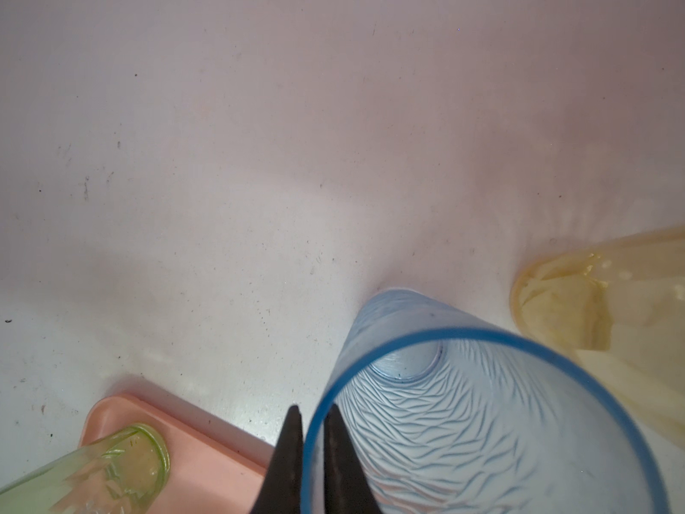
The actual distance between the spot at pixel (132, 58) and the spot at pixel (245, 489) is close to 35.9 centimetres.
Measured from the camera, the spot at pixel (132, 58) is 23.9 centimetres away.
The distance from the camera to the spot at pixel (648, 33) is 20.5 centimetres.
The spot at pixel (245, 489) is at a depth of 21.7 centimetres.
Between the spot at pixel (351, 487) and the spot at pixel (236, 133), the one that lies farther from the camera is the spot at pixel (236, 133).
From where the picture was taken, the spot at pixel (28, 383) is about 24.1 centimetres away.
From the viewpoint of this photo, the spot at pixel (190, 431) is 22.0 centimetres away.
